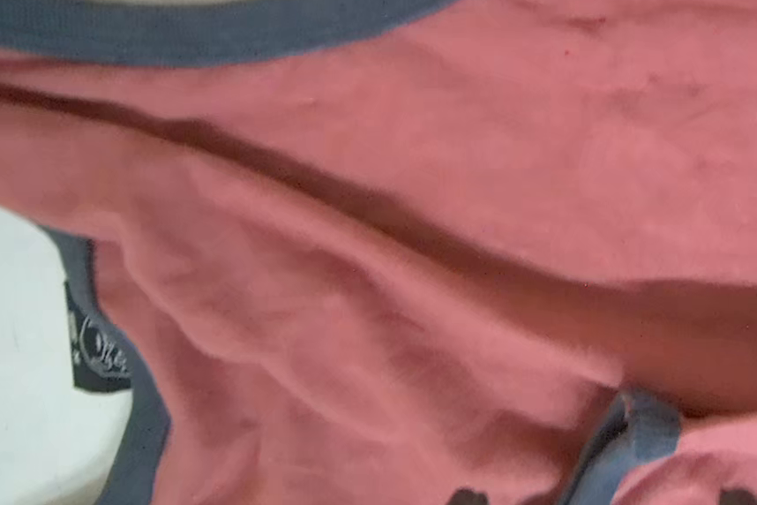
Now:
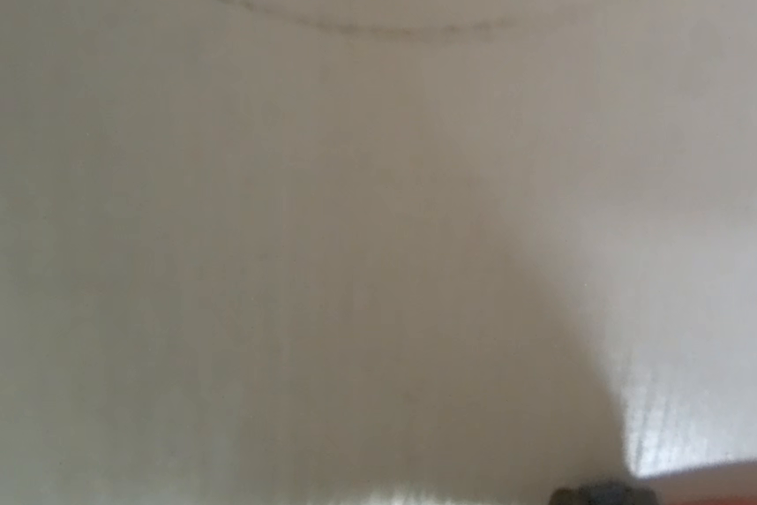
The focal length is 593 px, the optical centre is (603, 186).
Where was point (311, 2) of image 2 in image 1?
out of view
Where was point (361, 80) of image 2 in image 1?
out of view
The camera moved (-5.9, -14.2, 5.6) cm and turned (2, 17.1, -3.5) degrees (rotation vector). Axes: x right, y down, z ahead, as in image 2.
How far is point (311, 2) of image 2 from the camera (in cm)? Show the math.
Same point in image 1: out of view, so can't triangulate
Estimated depth ≈ 7.1 cm
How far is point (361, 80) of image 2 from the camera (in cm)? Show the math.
Same point in image 1: out of view, so can't triangulate
Estimated depth ≈ 7.5 cm
